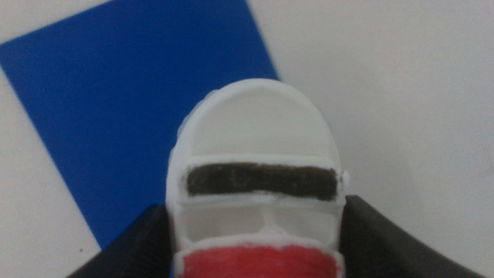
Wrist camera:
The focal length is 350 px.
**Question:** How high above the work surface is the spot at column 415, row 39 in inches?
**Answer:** It's 0.0 in up.

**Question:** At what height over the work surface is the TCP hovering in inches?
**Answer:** The drop is 1.8 in.

